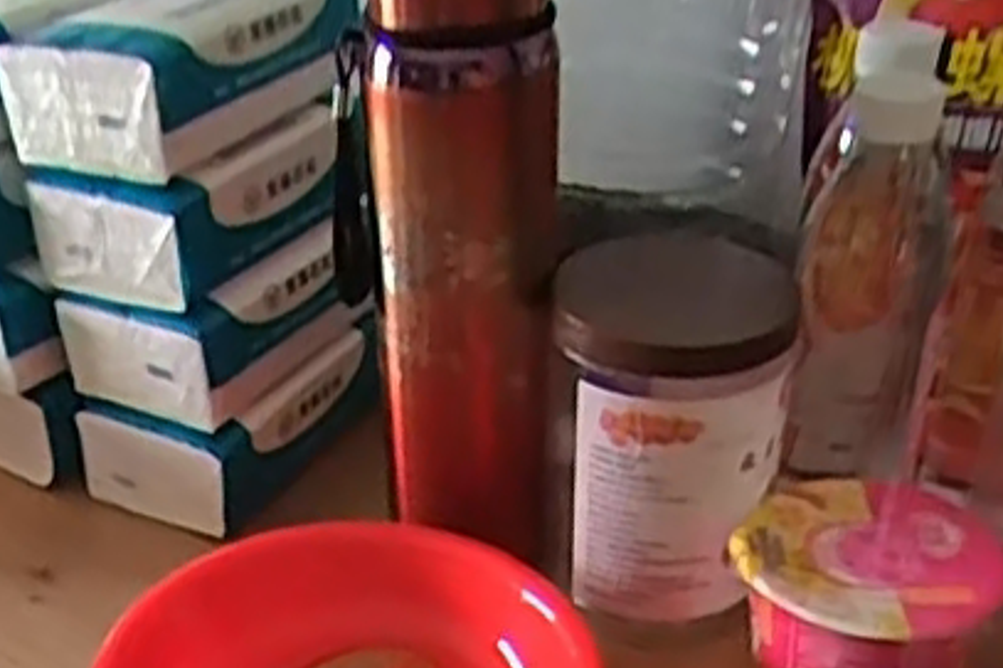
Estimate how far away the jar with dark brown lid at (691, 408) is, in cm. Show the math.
Edge pixels: (675, 231), (675, 632)
Actual size ≈ 16.7 cm
Size in the image = 632 - 231 = 401 px
Focal length ≈ 1400 px
Depth = focal length · actual size / size in the image = 1400 · 16.7 / 401 = 58.3 cm
